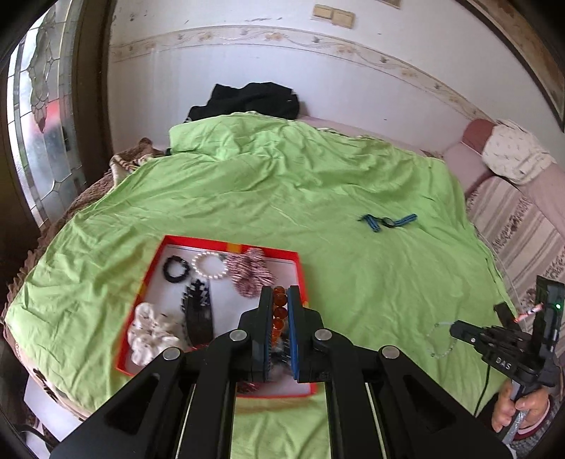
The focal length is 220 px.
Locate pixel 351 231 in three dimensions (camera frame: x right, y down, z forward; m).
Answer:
(0.182, -0.010, 0.540)

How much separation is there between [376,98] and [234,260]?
2.952ft

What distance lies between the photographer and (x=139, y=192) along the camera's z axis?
0.49 metres

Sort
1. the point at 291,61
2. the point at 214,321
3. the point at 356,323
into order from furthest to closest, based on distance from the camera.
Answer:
the point at 291,61
the point at 356,323
the point at 214,321

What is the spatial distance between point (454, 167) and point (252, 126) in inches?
36.71

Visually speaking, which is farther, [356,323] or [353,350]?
[356,323]

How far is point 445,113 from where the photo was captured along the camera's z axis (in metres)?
0.71

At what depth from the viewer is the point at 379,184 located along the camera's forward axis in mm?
657

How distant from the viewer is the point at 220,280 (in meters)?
0.36

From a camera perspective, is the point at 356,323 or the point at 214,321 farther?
the point at 356,323

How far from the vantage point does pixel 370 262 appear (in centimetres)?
46.6

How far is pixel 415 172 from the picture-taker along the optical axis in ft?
2.17

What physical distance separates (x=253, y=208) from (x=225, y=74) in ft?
2.18

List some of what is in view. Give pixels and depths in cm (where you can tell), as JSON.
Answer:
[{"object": "amber bead bracelet", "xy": [279, 311]}, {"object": "striped scrunchie", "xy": [251, 274], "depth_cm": 35.6}, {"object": "green bedspread", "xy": [318, 183], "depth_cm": 66.1}, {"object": "red tray", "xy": [298, 272], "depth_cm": 39.8}, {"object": "black bead bracelet", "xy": [176, 268]}, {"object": "pearl bracelet", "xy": [209, 267]}]

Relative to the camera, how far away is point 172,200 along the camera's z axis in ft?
1.65

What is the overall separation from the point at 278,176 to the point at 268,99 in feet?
1.07

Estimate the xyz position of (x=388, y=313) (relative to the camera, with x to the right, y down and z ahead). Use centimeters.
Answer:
(21.1, 15.3, 36.9)

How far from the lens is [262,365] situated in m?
0.07
